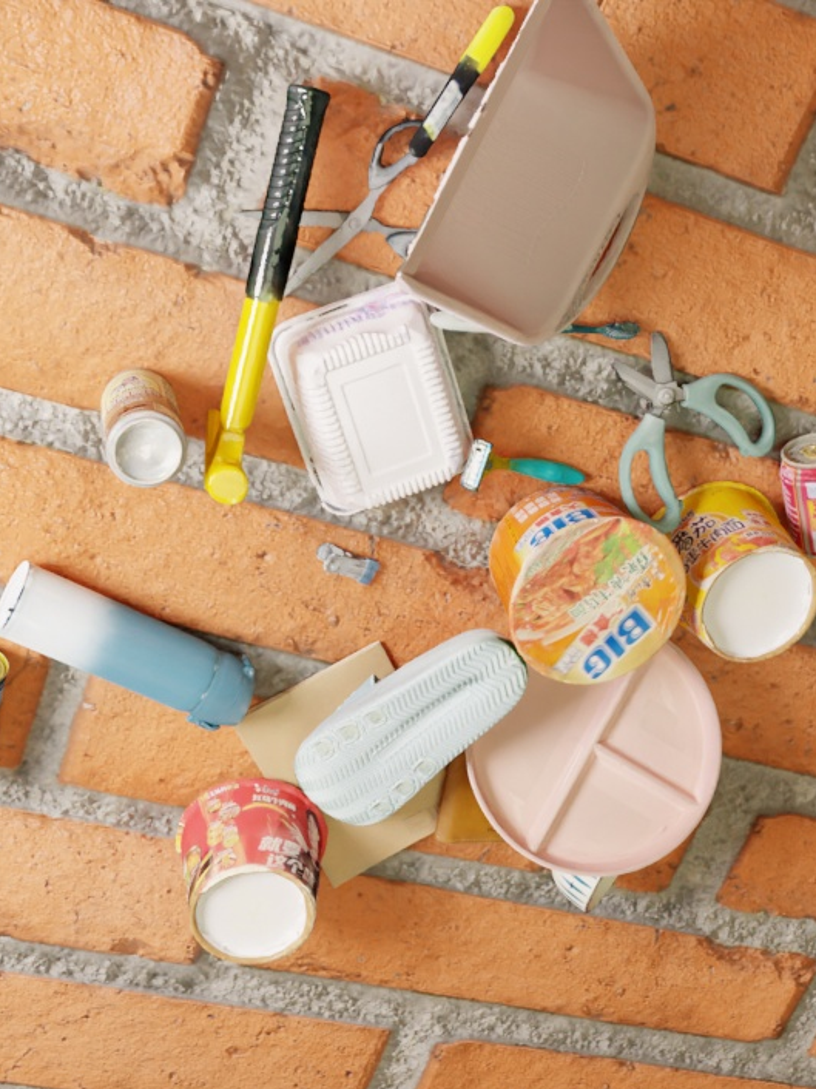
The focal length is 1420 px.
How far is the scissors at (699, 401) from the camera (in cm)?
118.9
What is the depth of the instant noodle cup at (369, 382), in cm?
111.4
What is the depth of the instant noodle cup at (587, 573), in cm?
118.1
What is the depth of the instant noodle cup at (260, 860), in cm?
123.9
